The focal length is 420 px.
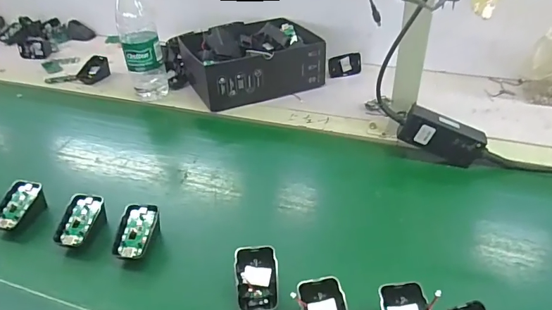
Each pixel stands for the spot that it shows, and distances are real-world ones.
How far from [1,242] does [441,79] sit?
32.08 inches

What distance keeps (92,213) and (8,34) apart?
0.851 m

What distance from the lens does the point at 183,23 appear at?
1085 mm

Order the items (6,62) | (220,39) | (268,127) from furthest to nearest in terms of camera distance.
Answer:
(6,62), (220,39), (268,127)

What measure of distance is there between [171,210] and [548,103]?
67.4 cm

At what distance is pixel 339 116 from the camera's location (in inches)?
28.76

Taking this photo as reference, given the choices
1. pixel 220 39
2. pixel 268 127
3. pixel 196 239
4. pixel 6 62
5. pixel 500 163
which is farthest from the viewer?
pixel 6 62

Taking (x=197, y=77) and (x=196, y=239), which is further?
(x=197, y=77)

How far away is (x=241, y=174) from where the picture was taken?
0.628m

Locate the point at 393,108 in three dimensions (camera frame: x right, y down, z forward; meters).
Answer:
(0.179, -0.071, 0.634)

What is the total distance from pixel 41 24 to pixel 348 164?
0.968m

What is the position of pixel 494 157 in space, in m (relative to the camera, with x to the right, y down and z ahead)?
(0.319, 0.004, 0.609)

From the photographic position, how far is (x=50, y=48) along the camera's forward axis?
1.047m

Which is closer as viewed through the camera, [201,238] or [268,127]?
[201,238]

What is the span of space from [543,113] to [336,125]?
0.356 m

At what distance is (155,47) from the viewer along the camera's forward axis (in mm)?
774

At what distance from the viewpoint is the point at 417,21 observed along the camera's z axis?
1.858ft

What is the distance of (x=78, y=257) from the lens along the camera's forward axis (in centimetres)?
52.7

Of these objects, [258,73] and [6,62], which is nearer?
[258,73]

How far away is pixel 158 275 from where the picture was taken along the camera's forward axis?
50.4 centimetres

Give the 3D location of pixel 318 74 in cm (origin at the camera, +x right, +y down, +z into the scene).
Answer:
(8.3, -15.6, 81.0)

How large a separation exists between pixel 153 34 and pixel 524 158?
650 millimetres

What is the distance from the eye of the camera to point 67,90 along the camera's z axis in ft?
2.875
